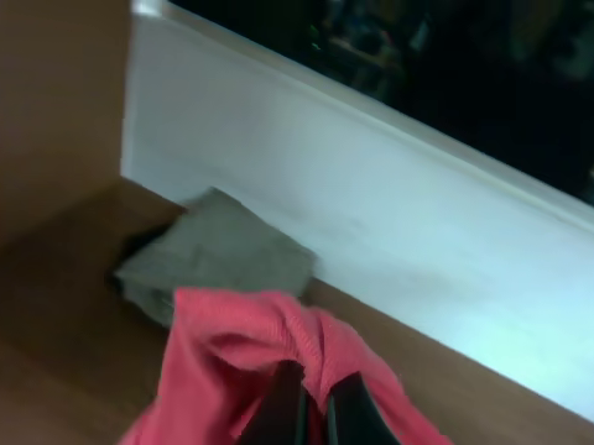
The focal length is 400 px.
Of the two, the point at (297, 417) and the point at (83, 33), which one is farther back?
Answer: the point at (83, 33)
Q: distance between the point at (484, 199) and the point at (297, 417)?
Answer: approx. 0.684 m
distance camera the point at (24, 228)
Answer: approx. 0.734 m
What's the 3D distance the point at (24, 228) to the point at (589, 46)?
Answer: approx. 0.968 m
